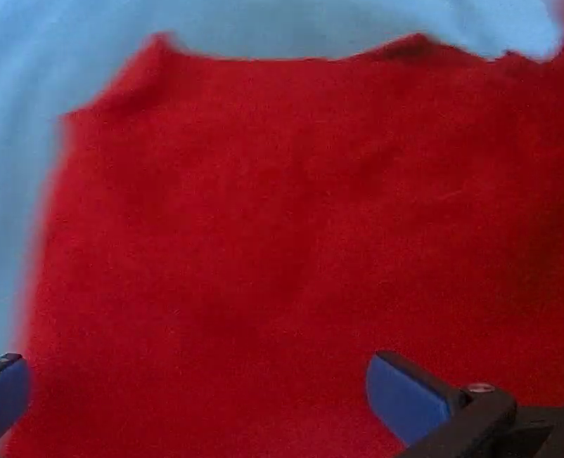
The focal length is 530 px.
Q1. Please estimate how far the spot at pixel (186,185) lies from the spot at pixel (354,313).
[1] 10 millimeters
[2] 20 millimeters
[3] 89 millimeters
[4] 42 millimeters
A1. 3

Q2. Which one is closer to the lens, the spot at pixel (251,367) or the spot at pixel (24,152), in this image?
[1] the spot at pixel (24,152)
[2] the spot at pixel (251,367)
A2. 2

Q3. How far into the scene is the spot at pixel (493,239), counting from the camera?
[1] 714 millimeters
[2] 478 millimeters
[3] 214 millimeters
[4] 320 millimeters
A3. 3

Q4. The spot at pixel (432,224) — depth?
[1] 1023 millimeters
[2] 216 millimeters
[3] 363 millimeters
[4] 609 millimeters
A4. 2

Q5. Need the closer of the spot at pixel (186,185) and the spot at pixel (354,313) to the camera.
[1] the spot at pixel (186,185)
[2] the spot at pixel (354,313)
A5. 2

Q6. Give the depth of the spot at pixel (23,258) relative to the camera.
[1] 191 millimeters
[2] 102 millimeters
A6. 1

